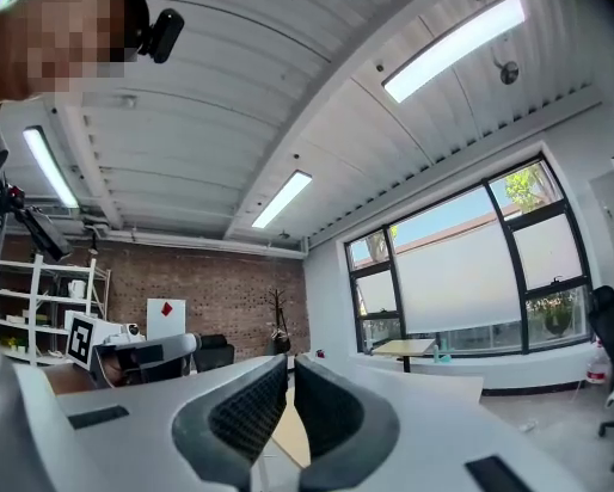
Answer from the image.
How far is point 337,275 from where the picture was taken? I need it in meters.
approx. 3.418 m

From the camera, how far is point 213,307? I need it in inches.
approx. 109.1 in

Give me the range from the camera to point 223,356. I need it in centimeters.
approx. 178.1 cm

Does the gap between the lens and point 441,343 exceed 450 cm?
no

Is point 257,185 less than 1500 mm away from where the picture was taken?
no

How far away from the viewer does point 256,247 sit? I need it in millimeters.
approx. 3289 mm

